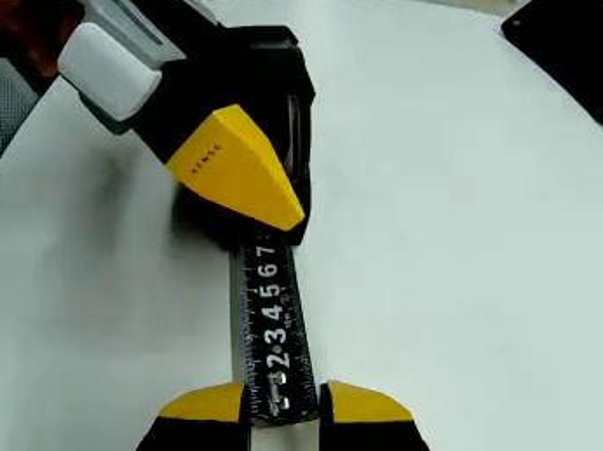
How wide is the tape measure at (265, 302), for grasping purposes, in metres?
around 0.023 metres
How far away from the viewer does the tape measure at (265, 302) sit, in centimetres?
around 13.1 centimetres
